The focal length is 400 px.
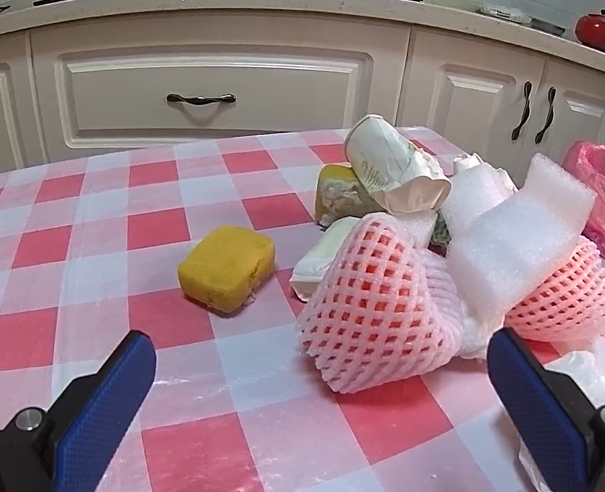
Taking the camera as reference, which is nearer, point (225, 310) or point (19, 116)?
point (225, 310)

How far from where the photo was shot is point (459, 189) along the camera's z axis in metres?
0.299

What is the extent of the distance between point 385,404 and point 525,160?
76.1 cm

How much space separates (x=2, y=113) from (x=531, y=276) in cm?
97.3

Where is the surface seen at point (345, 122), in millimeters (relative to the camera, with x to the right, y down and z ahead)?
(80, -230, 727)

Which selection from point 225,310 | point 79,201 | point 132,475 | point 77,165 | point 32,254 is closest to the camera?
point 132,475

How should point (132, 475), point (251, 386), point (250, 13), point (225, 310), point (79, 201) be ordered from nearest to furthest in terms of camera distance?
point (132, 475) < point (251, 386) < point (225, 310) < point (79, 201) < point (250, 13)

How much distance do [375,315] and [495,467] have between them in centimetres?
12.1

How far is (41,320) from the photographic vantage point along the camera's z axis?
25.0cm

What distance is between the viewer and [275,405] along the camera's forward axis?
0.221 m

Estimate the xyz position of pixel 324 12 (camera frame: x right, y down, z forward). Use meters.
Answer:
(0.034, -0.390, 0.594)

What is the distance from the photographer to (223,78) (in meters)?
0.668

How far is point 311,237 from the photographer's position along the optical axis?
1.162ft

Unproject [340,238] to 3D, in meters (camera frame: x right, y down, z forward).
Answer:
(0.029, -0.006, 0.311)

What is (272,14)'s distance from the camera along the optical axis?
594mm

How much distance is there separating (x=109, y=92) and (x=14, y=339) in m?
0.592

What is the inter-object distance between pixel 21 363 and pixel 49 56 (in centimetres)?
66.9

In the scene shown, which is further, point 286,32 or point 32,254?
point 286,32

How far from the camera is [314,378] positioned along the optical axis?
23.8 centimetres

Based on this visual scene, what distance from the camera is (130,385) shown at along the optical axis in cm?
9.9

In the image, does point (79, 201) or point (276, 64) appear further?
point (276, 64)

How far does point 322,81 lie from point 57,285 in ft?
1.849

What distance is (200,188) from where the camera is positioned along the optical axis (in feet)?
1.355
